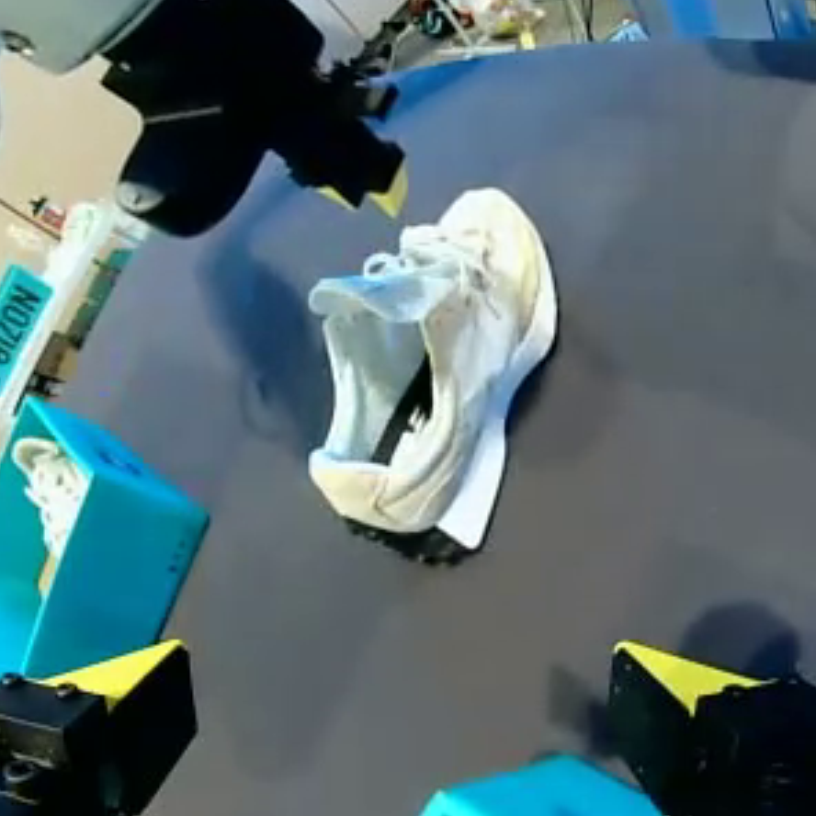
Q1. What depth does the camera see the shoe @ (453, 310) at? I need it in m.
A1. 0.346 meters

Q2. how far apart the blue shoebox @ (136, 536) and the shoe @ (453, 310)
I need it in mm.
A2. 372 millimeters

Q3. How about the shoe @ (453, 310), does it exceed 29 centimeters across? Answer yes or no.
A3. no

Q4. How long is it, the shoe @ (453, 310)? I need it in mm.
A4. 206 millimeters

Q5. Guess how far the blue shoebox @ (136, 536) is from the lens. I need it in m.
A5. 0.511 meters

